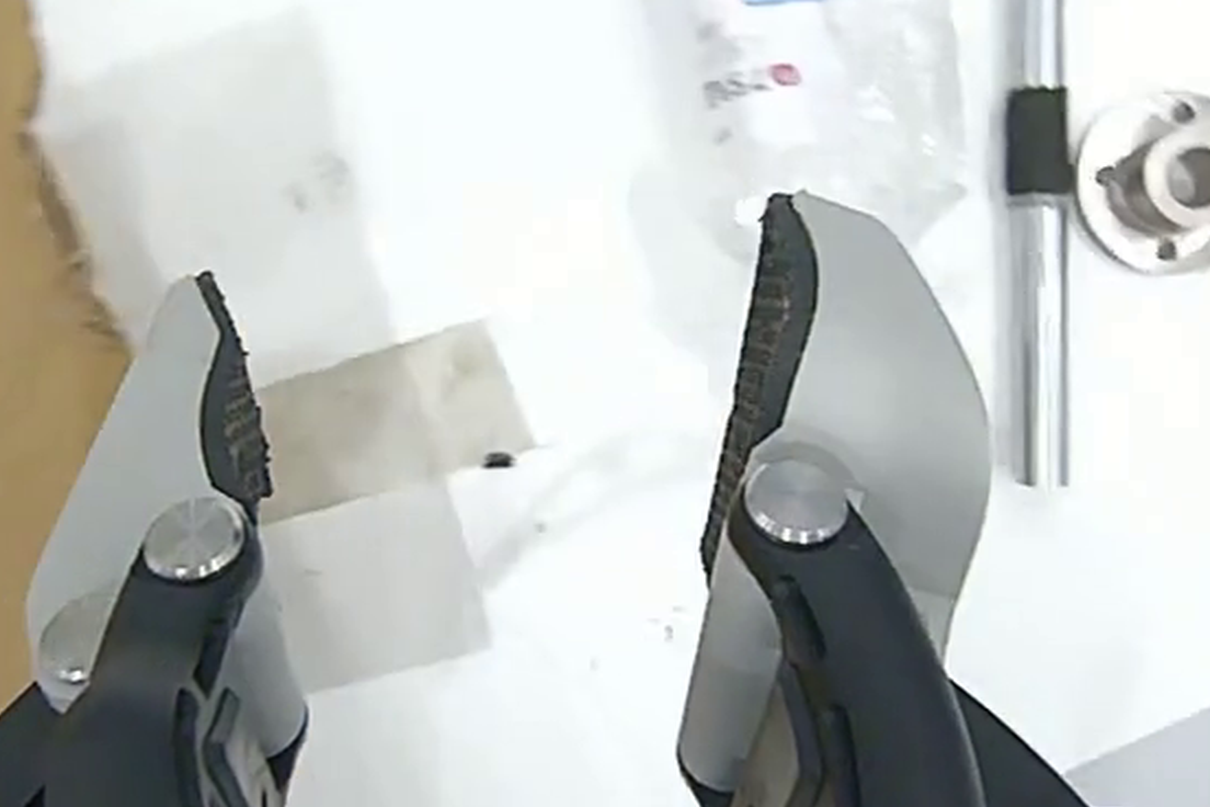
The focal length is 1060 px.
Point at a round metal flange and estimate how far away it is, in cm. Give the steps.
Location: (1169, 169)
Endpoints: (1173, 93), (1173, 273)
Size in pixels = 273 − 93 = 180 px
True size ≈ 5.7 cm
Depth = focal length × true size ÷ size in pixels = 1060 × 5.7 ÷ 180 = 33.6 cm
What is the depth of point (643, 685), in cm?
35.5
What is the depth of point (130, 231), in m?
0.38
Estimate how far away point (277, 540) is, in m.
0.37
